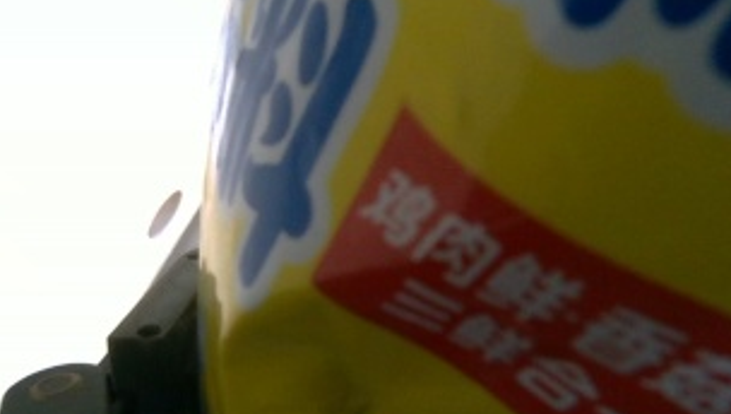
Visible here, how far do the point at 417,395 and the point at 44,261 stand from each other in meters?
0.277

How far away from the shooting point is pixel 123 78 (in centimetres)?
27.9

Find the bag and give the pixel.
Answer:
(568,227)

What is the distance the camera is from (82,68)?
0.785 feet

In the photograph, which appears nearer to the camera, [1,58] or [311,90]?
[311,90]

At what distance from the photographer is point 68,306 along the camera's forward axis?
12.60 inches

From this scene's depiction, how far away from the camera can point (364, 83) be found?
0.165 feet

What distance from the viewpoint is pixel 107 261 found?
1.156 ft

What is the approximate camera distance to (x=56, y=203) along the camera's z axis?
0.262 meters

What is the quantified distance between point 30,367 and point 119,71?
0.184m

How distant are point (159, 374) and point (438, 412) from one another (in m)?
0.044

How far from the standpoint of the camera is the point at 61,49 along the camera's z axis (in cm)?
21.9

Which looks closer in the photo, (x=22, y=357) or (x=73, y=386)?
(x=73, y=386)

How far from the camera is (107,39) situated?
249 millimetres

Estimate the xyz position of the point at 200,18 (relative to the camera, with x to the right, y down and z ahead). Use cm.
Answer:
(-10.7, -12.2, 34.3)

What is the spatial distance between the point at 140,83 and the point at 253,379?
0.907ft

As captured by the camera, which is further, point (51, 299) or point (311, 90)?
point (51, 299)

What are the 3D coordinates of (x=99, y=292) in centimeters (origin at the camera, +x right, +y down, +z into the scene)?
(-18.6, 6.0, 35.8)
